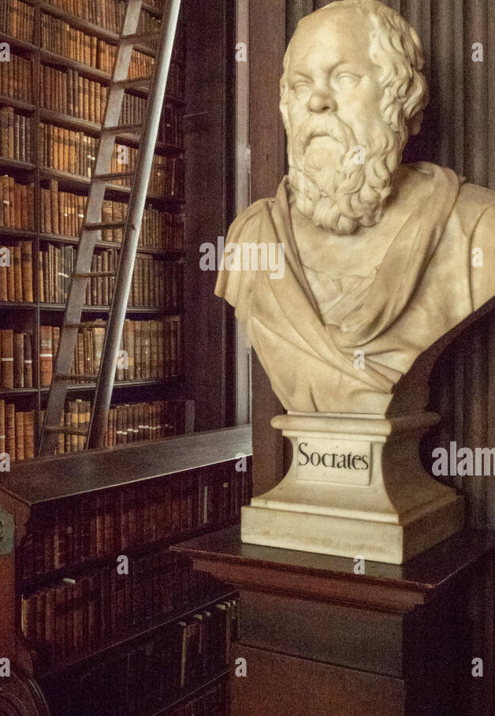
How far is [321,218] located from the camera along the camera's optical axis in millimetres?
1535

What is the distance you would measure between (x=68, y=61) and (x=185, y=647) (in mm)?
2522

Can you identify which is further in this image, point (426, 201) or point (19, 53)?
point (19, 53)

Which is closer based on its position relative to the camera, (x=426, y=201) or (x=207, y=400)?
(x=426, y=201)

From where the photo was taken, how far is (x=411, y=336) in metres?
1.51

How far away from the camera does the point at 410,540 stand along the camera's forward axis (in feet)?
4.83

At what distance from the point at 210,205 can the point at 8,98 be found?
4.37 feet

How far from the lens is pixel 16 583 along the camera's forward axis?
2352 mm

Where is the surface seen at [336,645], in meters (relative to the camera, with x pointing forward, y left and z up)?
(1.52, -0.15, -0.48)

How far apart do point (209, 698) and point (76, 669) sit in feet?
2.08

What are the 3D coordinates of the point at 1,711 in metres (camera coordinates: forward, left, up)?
(2.34, 0.63, -0.90)

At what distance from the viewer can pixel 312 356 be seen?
1525mm

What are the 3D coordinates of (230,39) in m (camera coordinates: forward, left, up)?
(4.51, 0.09, 1.65)

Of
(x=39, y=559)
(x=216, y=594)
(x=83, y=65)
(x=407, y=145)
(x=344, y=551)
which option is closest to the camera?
(x=344, y=551)

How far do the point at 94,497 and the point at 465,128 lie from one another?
1.55m

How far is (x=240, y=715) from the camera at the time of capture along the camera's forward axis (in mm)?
1640

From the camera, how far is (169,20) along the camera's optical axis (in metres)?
3.76

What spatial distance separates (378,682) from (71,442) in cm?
273

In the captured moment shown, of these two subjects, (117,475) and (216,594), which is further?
(216,594)

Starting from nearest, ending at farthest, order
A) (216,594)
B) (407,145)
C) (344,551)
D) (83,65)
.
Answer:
(344,551)
(407,145)
(216,594)
(83,65)

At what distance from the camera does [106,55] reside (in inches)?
165

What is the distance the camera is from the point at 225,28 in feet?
14.7

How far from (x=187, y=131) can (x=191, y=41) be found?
0.47 meters
